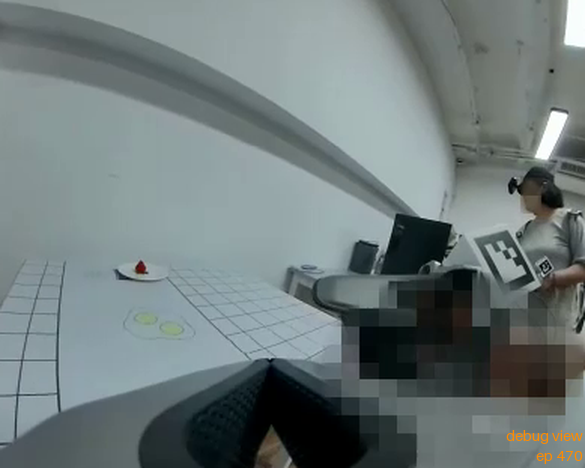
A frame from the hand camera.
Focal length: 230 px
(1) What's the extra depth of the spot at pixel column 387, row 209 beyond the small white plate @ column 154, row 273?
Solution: 135 cm
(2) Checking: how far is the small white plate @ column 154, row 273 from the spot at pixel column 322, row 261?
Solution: 106 cm
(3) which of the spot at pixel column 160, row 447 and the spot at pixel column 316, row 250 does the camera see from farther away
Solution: the spot at pixel column 316, row 250
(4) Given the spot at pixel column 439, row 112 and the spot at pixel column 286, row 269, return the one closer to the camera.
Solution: the spot at pixel column 286, row 269
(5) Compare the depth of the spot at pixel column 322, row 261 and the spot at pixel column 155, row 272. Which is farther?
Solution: the spot at pixel column 322, row 261
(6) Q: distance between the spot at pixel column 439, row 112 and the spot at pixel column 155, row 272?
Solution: 348 cm
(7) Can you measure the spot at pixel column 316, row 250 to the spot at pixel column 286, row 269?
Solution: 26 cm
